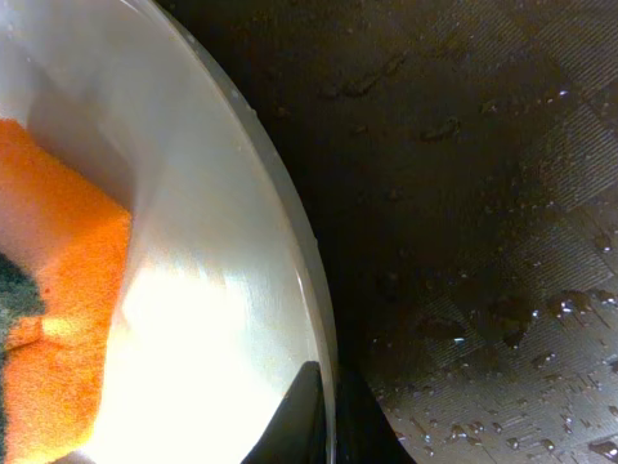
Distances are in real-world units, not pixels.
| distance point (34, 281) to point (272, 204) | 2.2in |
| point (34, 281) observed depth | 3.8in |
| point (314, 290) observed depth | 3.6in |
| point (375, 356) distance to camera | 3.7in |
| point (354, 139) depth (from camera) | 3.2in |
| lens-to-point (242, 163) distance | 3.7in |
